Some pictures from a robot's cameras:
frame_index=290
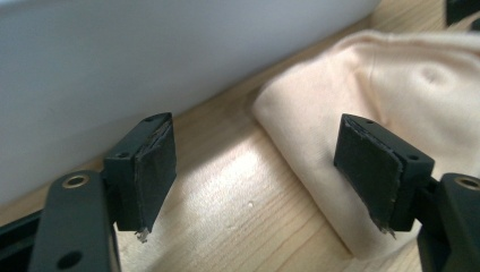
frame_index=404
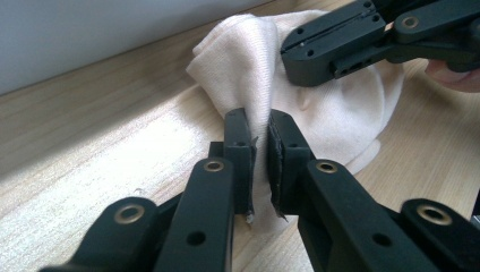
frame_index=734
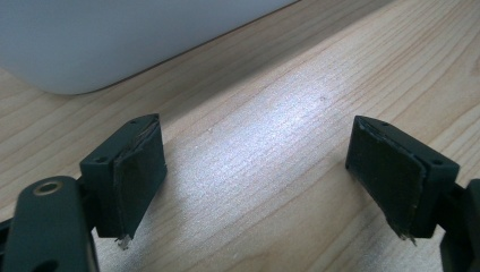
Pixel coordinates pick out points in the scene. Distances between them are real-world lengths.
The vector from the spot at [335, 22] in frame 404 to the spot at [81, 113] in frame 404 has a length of 11.2 cm.
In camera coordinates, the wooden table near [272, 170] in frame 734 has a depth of 10.5 cm.
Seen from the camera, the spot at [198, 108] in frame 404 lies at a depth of 12.0 cm.
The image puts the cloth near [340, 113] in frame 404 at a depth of 11.9 cm.
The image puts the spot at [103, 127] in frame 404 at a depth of 10.2 cm.
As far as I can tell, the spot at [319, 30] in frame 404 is 10.2 cm from the camera.
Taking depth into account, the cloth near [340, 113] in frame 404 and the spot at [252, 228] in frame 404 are 6.8 cm apart.
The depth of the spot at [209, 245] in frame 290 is 10.5 cm.
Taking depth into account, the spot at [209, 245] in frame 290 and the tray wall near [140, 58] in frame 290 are 7.9 cm apart.
